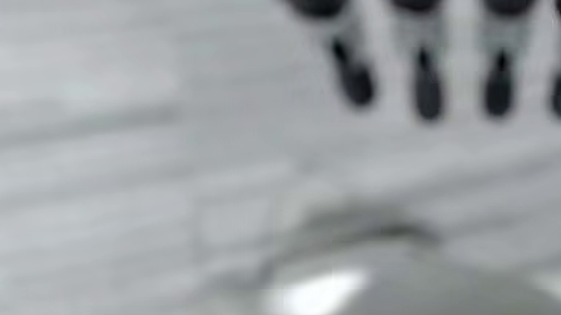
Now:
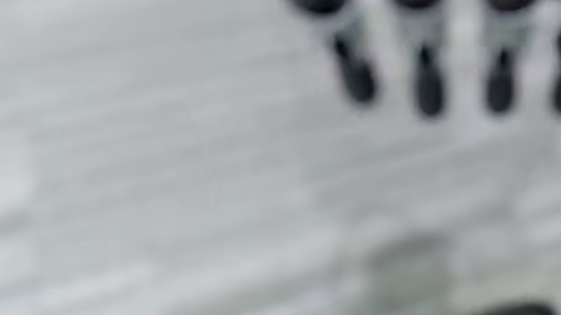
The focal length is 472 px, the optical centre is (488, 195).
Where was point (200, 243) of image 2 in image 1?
[336, 148]
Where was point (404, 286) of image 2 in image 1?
[511, 206]
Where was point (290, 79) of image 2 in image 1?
hidden
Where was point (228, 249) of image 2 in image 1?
[360, 156]
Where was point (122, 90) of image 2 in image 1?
out of view
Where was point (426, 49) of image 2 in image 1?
on the gripper
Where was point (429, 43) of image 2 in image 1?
on the gripper
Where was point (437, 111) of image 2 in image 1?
on the gripper
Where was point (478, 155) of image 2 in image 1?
out of view
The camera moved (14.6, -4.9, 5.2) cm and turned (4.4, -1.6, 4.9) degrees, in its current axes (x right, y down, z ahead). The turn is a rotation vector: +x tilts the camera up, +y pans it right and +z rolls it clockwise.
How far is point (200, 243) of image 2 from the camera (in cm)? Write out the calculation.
Match in image 1: (336, 148)
Lens distortion: small
With the camera's turn undone = (336, 148) rotated by (-4.4, 1.6, -4.9) degrees = (349, 197)
Disparity in x = 349 - 200 = 149 px
Pixels from centre = 349 - 488 = -139 px
Depth = (focal length * move right - pixels from centre * move ahead) / disparity = (472 * 14.6 - (-139) * 5.2) / 149 = (6891.2 - (-722.8)) / 149 = 7614 / 149 = 51.1 cm
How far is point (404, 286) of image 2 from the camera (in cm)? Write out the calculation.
Match in image 1: (511, 206)
Lens distortion: small
With the camera's turn undone = (511, 206) rotated by (-4.4, 1.6, -4.9) degrees = (527, 240)
Disparity in x = 527 - 404 = 123 px
Pixels from centre = 527 - 488 = 39 px
Depth = (focal length * move right - pixels from centre * move ahead) / disparity = (472 * 14.6 - 39 * 5.2) / 123 = (6891.2 - 202.8) / 123 = 6688.4 / 123 = 54.4 cm
